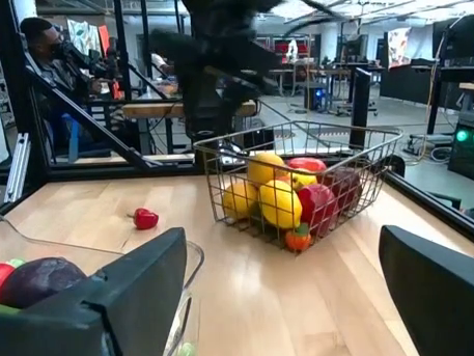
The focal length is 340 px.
The tray at column 120, row 267 is positioned to the gripper's left.
